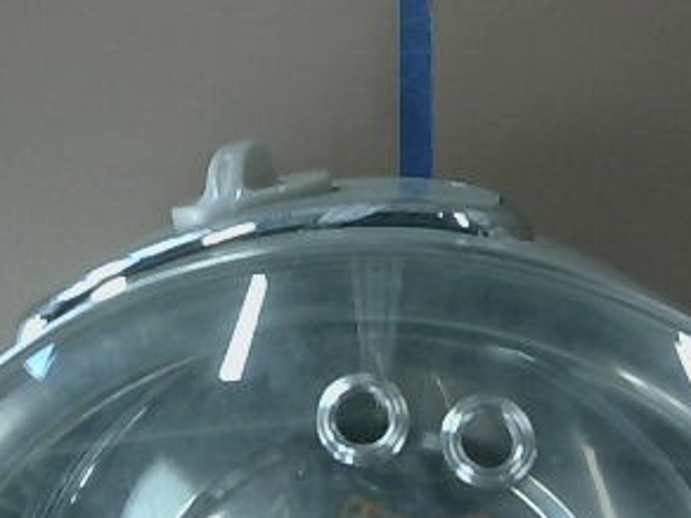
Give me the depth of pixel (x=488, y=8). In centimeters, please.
33.4
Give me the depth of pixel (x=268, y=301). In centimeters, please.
22.2
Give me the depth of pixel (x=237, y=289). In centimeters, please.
21.9
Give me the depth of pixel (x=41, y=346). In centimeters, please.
21.5
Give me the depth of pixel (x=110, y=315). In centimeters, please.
21.5
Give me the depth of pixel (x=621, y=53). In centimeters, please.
33.3
